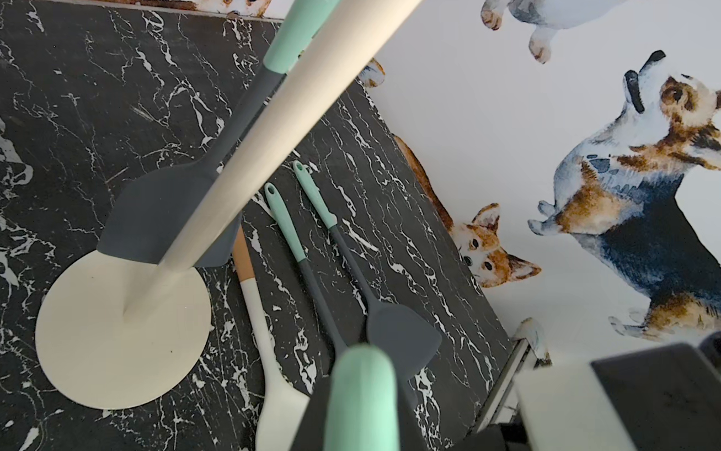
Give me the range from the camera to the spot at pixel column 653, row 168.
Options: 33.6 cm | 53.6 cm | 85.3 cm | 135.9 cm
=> 53.6 cm
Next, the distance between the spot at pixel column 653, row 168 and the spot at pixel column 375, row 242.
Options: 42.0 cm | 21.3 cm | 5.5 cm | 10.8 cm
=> 42.0 cm
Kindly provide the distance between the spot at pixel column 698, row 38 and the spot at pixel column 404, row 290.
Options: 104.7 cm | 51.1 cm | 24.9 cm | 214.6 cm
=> 51.1 cm
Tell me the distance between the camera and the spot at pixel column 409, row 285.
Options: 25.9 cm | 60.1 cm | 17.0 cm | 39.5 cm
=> 60.1 cm
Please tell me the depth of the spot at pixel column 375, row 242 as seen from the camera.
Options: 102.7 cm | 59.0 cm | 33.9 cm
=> 59.0 cm
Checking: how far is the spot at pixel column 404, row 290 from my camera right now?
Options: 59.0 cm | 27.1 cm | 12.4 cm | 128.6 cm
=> 59.0 cm
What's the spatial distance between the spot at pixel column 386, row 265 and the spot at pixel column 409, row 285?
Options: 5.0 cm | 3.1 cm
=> 5.0 cm
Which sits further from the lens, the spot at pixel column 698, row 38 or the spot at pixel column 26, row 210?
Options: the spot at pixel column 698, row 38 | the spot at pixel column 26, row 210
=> the spot at pixel column 698, row 38
